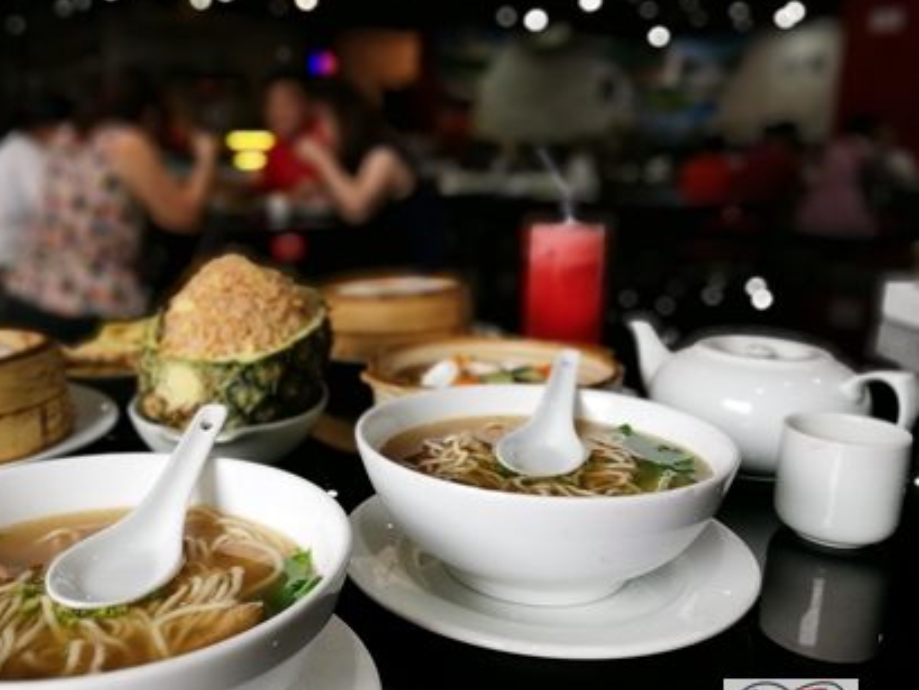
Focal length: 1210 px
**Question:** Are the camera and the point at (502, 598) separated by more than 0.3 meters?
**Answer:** Yes.

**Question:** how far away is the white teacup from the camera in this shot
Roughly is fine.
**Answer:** About 0.58 meters.

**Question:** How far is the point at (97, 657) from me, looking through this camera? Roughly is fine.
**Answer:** About 0.44 meters.

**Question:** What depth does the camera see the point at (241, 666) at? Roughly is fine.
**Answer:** About 0.40 meters.

